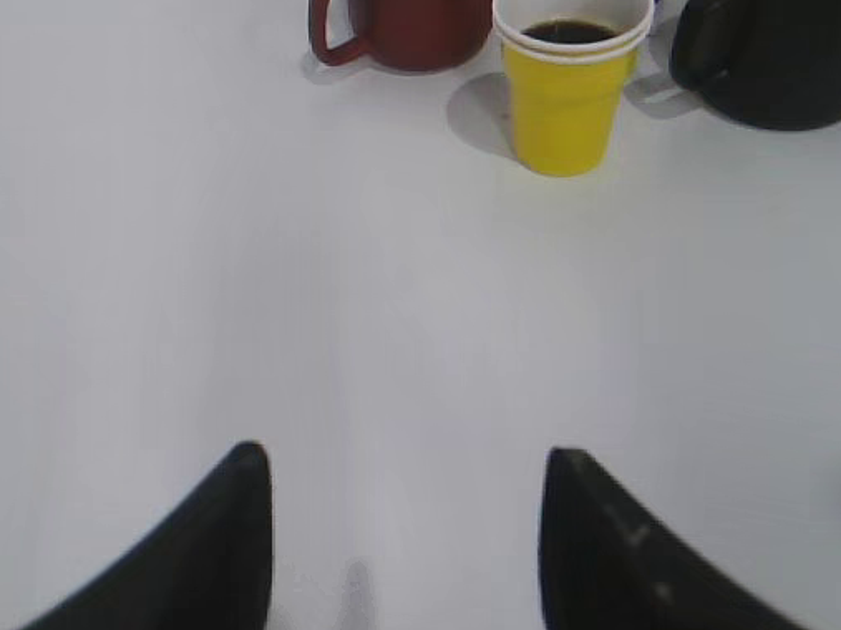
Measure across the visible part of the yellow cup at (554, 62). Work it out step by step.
Actual size ≈ 5.8 cm
Opposite edges: (503, 45), (622, 86)
Apparent size = √((622 − 503)² + (86 − 45)²) = 126 px
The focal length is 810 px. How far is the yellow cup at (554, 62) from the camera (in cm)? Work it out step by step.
Depth = focal length × actual size ÷ apparent size = 810 × 5.8 ÷ 126 = 37.3 cm
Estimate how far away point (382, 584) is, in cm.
28.9
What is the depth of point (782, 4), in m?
0.38
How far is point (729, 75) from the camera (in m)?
0.42
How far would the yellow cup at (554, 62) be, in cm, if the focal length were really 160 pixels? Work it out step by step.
Depth = focal length × actual size ÷ apparent size = 160 × 5.8 ÷ 126 = 7.4 cm
